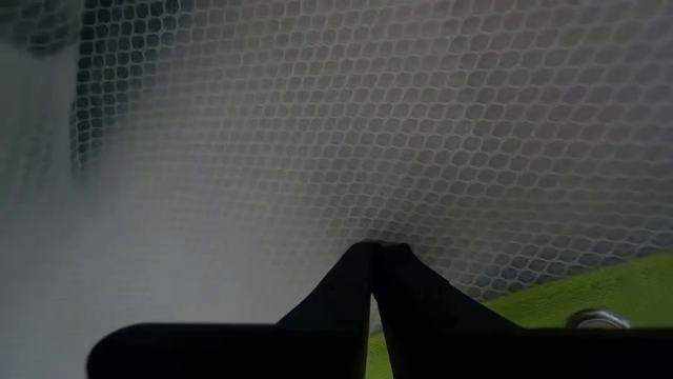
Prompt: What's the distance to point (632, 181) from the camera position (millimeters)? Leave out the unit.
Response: 81

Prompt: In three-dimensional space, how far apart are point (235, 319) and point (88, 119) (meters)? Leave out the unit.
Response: 0.085

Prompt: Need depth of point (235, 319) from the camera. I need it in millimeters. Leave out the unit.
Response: 126

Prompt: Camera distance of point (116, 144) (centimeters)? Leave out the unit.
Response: 11.3

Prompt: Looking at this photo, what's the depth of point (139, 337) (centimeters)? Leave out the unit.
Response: 3.4

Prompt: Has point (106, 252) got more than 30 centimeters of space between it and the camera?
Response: Nope.

